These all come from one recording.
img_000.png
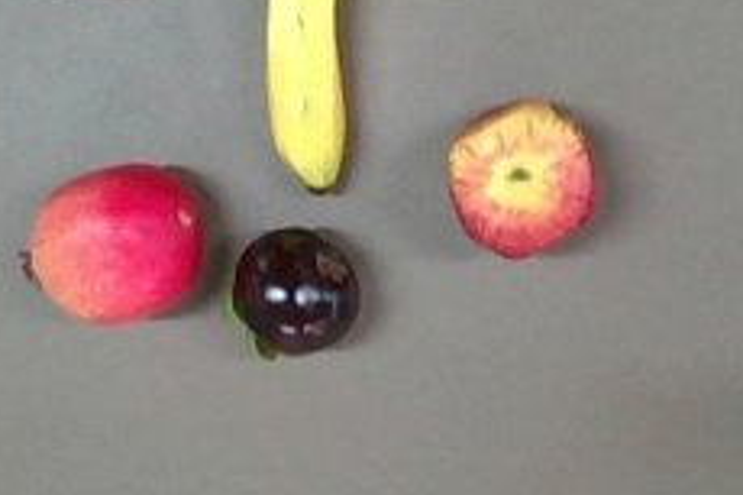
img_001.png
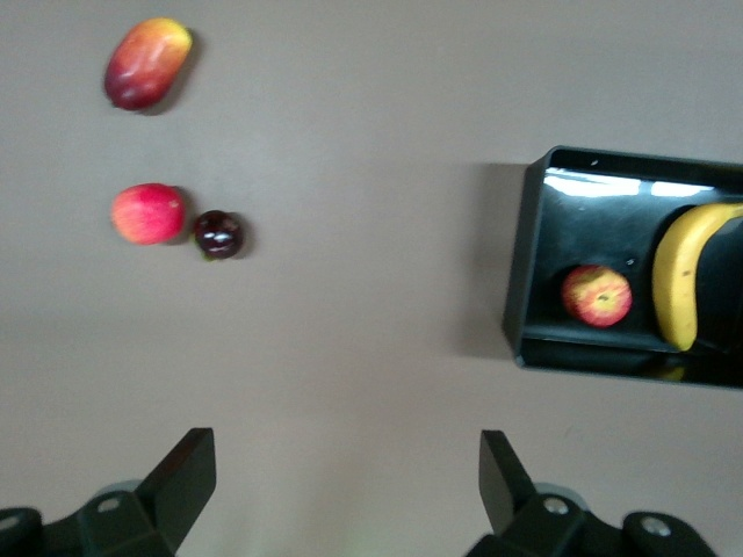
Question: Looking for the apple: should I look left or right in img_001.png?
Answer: right

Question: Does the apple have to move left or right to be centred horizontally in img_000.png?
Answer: left

